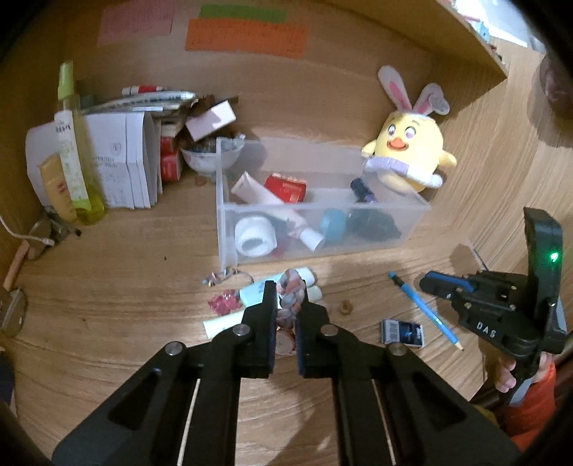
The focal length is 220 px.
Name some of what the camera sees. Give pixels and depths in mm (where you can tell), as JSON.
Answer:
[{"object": "pencil", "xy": [424, 310], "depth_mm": 206}, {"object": "yellow chick plush", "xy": [412, 150], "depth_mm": 344}, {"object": "clear plastic bin", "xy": [222, 214]}, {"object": "small blue barcode box", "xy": [403, 331], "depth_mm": 177}, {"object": "braided pink-and-grey cord", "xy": [286, 310]}]

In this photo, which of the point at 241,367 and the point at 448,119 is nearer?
the point at 241,367

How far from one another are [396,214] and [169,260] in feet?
0.837

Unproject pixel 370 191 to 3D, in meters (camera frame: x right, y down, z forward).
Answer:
(0.139, -0.067, 0.342)

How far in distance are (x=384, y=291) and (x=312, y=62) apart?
397 millimetres

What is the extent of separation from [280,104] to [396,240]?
12.23 inches

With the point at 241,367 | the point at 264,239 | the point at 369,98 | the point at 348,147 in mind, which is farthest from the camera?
the point at 348,147

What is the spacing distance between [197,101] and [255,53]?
0.137m

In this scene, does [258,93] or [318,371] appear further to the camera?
[258,93]

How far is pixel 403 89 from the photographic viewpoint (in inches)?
13.59

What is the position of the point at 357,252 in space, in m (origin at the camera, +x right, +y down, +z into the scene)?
(0.089, 0.026, 0.266)

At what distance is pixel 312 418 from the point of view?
0.119m

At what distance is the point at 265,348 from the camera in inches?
2.68

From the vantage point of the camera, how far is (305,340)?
0.238 ft

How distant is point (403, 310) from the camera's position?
0.206 m

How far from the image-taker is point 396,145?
0.364 metres

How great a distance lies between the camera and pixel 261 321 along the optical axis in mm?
81

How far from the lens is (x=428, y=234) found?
0.330 m
